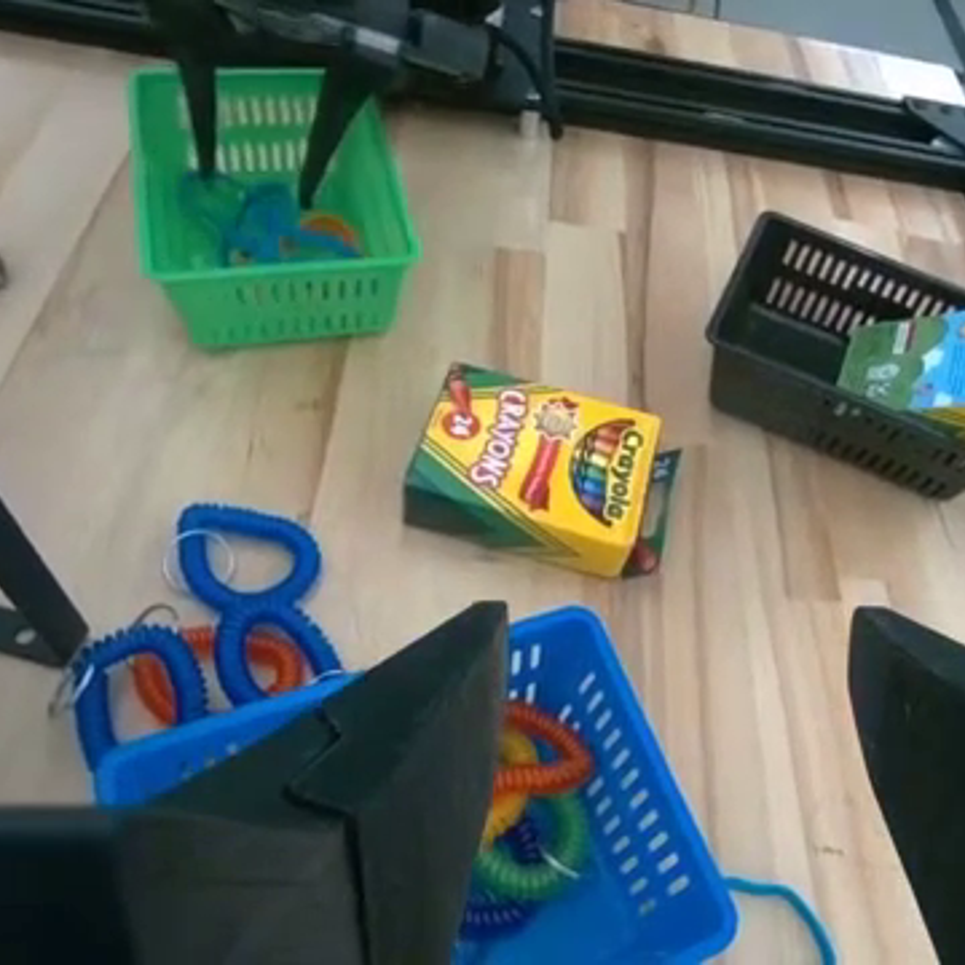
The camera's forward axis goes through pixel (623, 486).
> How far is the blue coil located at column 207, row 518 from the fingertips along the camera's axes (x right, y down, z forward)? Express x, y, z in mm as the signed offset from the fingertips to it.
(-169, -7, 230)
